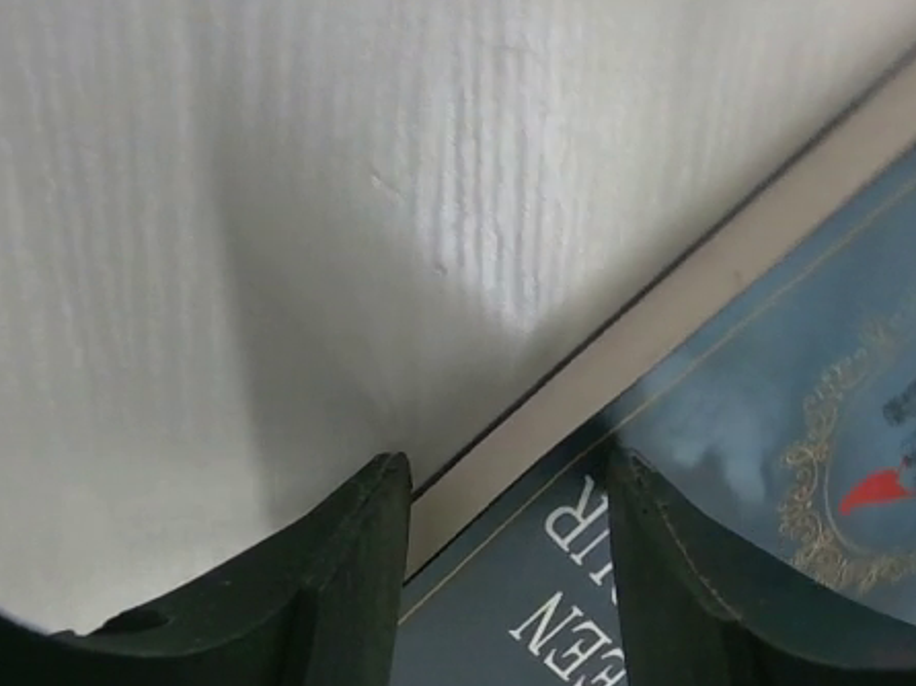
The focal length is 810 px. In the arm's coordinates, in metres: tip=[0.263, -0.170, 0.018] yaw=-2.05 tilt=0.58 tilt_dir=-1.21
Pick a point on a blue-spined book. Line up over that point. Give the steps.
Blue-spined book: at (914, 376)
Spot straight below the gripper: (504, 472)
Error right in the picture ≈ 0.090 m
Error up in the picture ≈ 0.006 m
Picture right, in the arm's axes = (cos(yaw), sin(yaw)) = (cos(-2.05), sin(-2.05)) = (-0.461, -0.887)
Picture up, in the arm's axes = (-sin(yaw), cos(yaw)) = (0.887, -0.461)
Move = error right · picture right + error up · picture up = 0.090 · (-0.461, -0.887) + 0.006 · (0.887, -0.461) = (-0.036, -0.083) m
New position = tip + move = (0.263, -0.170) + (-0.036, -0.083) = (0.227, -0.253) m
Distance to move = √((-0.036)² + (-0.083)²) = 0.090 m
Lined up before the move (within 0.02 m)? 0.090 ≥ 0.02, so no
